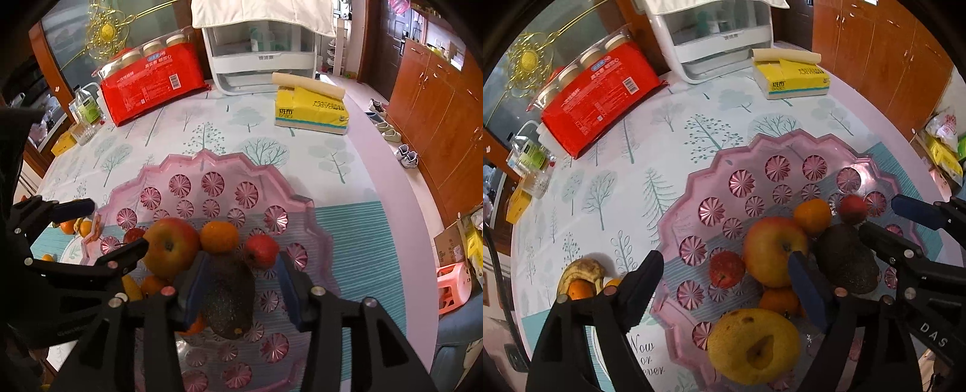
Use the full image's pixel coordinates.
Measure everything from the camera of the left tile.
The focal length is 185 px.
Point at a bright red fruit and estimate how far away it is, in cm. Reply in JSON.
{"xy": [261, 252], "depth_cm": 15.9}
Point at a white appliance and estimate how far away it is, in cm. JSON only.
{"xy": [260, 57], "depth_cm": 29.4}
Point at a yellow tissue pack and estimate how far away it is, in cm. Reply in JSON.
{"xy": [311, 111], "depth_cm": 26.8}
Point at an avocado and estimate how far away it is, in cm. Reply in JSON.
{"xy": [228, 295], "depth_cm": 13.7}
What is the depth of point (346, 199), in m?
0.228
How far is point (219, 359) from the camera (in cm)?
13.1
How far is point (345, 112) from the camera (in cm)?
25.4
